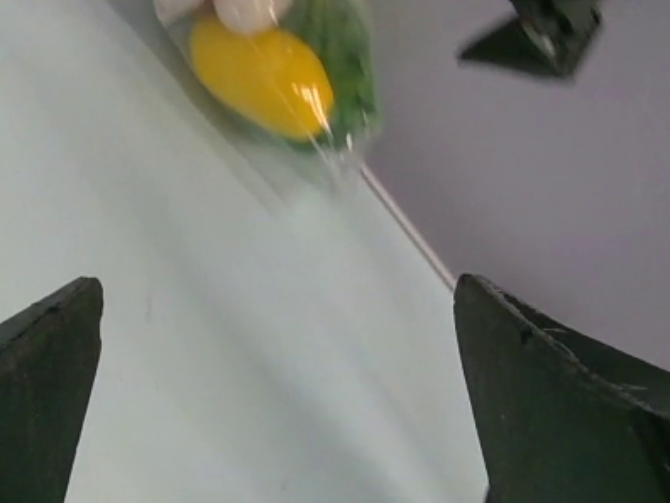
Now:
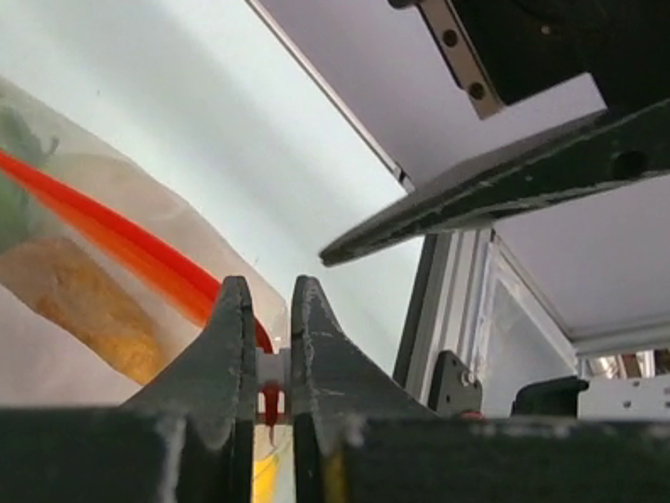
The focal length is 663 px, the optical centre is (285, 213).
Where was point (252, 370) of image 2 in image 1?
on the gripper
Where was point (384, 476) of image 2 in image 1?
on the gripper
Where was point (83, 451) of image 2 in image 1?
on the gripper
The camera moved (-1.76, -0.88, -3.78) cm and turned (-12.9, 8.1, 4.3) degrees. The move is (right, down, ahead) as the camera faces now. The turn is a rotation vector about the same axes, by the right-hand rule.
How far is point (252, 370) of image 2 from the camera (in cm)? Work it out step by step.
Same point in image 1: it moves with the camera, so can't triangulate
Depth: about 9.5 cm
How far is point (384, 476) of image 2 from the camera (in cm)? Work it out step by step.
Same point in image 1: it moves with the camera, so can't triangulate
Depth: about 3.3 cm
